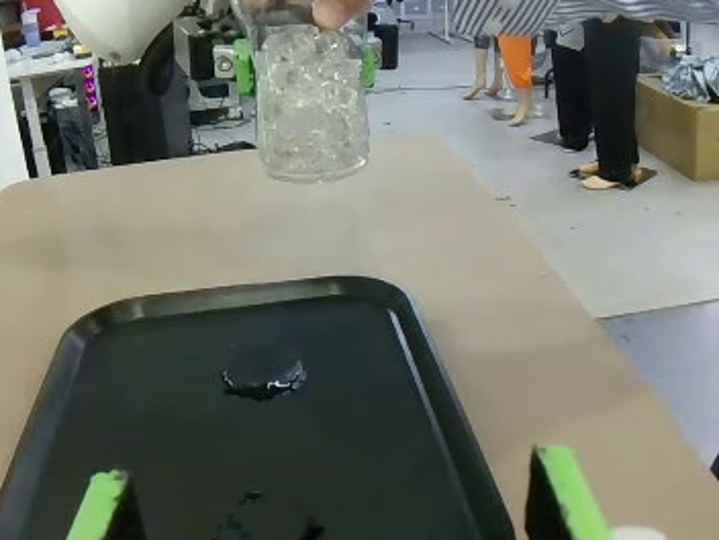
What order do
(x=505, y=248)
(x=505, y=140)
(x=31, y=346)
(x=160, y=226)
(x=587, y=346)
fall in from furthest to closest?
(x=505, y=140), (x=160, y=226), (x=505, y=248), (x=31, y=346), (x=587, y=346)

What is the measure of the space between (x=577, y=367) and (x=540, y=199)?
2946mm

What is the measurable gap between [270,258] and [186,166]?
335mm

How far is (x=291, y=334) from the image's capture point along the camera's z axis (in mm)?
514

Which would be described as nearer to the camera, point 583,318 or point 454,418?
point 454,418

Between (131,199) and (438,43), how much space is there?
5.63m

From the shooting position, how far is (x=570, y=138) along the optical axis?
152.81 inches

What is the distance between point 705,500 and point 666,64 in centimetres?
403.8

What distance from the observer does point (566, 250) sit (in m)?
2.81

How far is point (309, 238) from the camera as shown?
2.205 ft

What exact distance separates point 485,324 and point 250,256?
0.23 m

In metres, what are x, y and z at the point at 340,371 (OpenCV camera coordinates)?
(-0.011, 0.064, 0.469)

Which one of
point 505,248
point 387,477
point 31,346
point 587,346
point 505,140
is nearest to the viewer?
point 387,477

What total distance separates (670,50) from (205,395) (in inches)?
178.04

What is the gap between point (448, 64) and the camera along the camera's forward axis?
5696 millimetres

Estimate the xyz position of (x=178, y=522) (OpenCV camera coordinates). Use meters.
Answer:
(-0.089, 0.129, 0.355)

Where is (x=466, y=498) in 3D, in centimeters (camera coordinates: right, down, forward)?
(5.6, 11.4, 36.1)

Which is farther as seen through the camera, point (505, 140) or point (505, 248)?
point (505, 140)

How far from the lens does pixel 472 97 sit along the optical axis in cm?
500.7

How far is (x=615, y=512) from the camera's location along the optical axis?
33.9 cm

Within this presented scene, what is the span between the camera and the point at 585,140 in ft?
12.64

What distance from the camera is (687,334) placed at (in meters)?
2.21

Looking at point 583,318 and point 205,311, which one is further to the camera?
point 205,311
